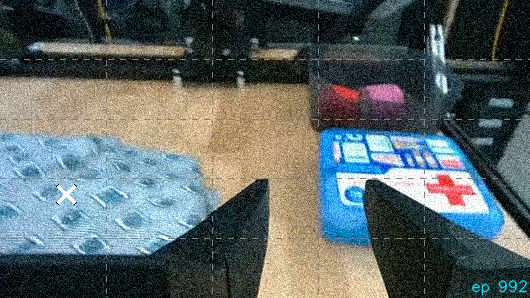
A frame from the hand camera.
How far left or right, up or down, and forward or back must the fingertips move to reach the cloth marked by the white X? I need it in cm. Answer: 17.5 centimetres left, then 6.5 centimetres down, then 11.1 centimetres forward
